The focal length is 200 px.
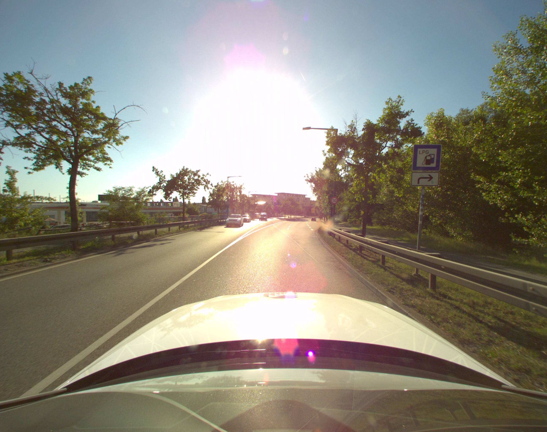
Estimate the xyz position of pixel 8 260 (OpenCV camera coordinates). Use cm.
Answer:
(-770, 130, 587)

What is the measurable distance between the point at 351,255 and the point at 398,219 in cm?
1237

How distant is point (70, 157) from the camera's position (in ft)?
26.9

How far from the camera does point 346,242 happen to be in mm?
9836

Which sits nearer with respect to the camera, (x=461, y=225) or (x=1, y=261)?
(x=1, y=261)

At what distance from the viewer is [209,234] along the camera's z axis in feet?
50.0

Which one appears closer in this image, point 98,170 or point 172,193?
point 98,170

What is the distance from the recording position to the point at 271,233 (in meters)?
17.6

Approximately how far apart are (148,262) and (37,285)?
7.89 feet

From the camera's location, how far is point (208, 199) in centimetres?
3318

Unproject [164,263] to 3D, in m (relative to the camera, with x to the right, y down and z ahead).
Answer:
(-3.48, 1.49, 6.33)

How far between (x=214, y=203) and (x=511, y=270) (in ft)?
99.3

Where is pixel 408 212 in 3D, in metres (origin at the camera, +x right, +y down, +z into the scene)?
(10.90, -0.21, 16.99)

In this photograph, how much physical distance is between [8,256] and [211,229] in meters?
14.4

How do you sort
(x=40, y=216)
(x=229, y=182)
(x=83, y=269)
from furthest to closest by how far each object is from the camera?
(x=229, y=182) → (x=40, y=216) → (x=83, y=269)

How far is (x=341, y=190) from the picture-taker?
17746 mm

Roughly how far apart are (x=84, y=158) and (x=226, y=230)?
40.3ft

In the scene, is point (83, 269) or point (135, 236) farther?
point (135, 236)

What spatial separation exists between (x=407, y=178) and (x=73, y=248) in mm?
18208

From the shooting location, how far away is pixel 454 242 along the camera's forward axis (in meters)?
9.26

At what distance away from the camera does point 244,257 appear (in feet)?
24.4

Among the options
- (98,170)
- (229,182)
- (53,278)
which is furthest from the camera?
(229,182)

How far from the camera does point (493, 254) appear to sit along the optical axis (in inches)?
315
